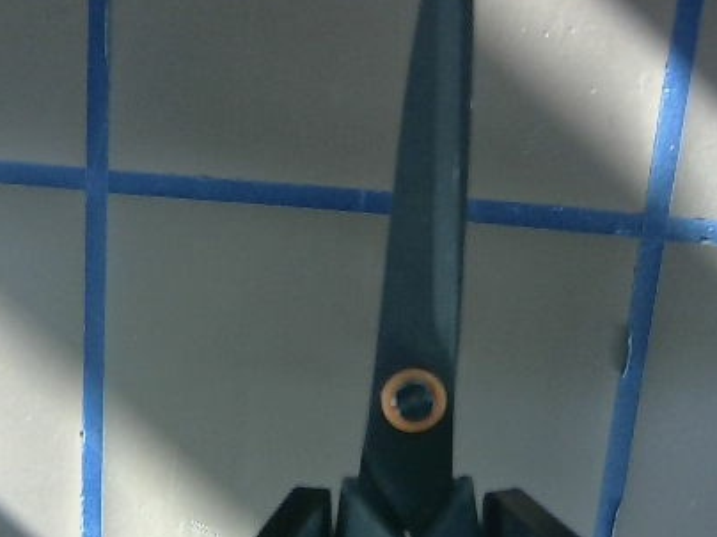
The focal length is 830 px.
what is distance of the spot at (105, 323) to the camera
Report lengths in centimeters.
approximately 37.0 cm
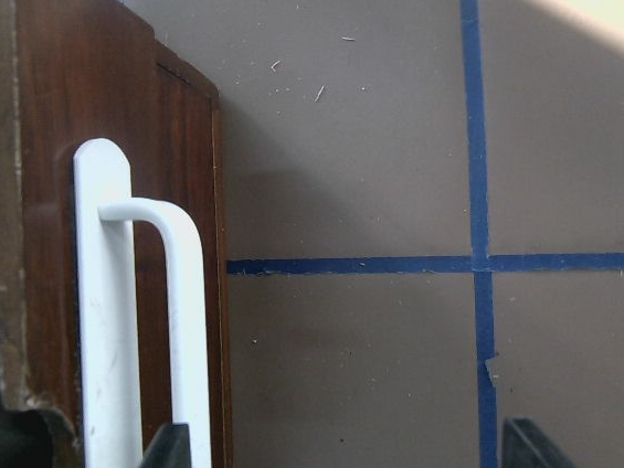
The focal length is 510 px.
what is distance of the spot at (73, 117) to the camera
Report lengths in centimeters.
approximately 16.8 cm
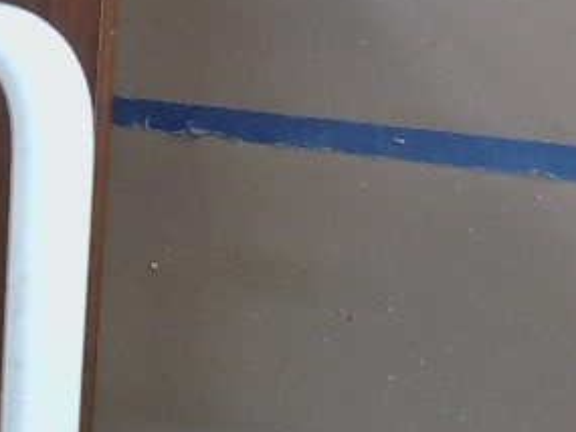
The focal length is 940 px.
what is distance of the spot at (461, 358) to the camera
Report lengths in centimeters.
approximately 28.3 cm
